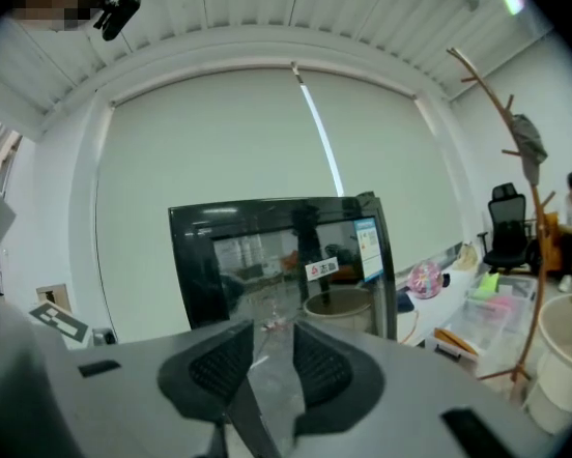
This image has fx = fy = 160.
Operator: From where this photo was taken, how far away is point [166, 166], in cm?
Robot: It's 81.1 cm away.
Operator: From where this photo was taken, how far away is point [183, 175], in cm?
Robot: It's 82.8 cm away.
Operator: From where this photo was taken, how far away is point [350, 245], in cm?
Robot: It's 27.4 cm away.
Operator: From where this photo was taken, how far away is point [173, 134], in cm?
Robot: It's 84.4 cm away.
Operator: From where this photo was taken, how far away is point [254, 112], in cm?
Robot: It's 97.7 cm away.
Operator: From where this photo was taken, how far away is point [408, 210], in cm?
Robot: It's 113.3 cm away.
